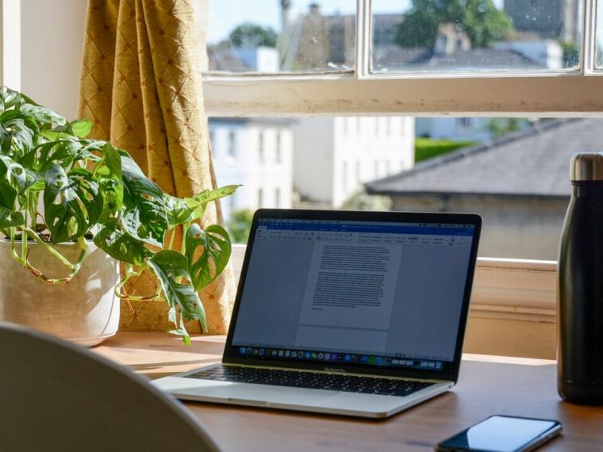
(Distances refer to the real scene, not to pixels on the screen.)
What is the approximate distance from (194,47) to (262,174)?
73.3ft

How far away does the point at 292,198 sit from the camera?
23.3 meters

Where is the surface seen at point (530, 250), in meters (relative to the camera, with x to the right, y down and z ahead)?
(5.40, 0.57, 21.07)

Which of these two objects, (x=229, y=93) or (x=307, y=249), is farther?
(x=229, y=93)

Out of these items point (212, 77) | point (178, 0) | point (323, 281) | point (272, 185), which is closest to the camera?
point (323, 281)

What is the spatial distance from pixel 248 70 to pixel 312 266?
23.7 inches

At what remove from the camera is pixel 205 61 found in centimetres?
169

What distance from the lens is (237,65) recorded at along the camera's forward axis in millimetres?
1687

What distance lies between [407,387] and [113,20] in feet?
2.74

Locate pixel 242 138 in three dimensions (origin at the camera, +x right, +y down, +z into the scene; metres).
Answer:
(-1.62, -2.40, 24.47)

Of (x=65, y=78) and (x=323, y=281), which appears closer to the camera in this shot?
(x=323, y=281)

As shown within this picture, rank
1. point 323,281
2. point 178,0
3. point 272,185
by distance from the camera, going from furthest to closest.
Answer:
point 272,185 > point 178,0 > point 323,281

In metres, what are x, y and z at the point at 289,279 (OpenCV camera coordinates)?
(-0.02, 0.07, 1.19)

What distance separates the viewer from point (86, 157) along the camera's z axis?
1190 millimetres

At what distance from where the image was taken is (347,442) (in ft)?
2.73

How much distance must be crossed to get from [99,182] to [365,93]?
55 cm

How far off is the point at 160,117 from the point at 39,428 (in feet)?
3.05

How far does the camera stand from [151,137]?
55.4 inches

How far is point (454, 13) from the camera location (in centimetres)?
155

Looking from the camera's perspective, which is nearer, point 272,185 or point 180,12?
point 180,12

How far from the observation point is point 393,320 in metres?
1.11

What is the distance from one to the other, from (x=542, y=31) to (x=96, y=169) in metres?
0.78

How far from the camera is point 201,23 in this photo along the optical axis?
66.2 inches
